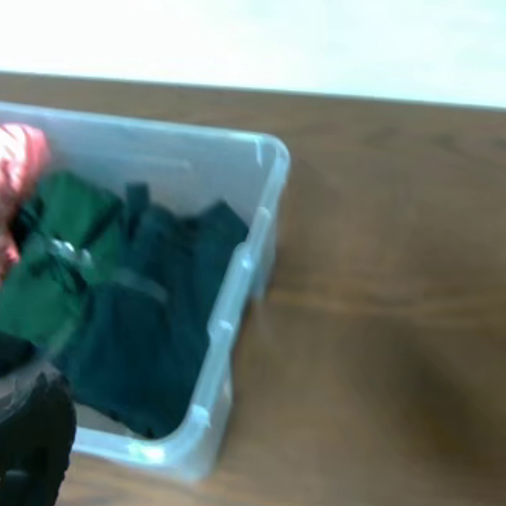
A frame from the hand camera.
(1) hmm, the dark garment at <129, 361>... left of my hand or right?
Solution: left
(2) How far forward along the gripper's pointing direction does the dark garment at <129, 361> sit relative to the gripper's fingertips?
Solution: 8.8 inches
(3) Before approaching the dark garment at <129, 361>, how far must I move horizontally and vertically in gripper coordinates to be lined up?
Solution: left: 5.6 inches / down: 6.6 inches
